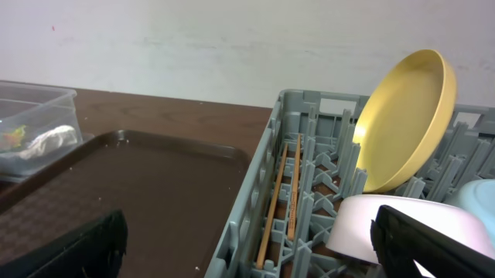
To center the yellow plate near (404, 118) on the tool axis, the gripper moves 19.7 centimeters right and 3.5 centimeters down.
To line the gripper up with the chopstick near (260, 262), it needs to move 1.4 centimeters right.
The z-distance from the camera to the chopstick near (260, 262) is 24.8 centimeters.
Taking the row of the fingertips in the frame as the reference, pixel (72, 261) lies below it.
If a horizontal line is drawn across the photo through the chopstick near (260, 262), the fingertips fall above it.
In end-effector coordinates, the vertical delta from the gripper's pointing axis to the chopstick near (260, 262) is 14.4 centimeters down.
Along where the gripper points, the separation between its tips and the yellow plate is 22.1 centimeters.
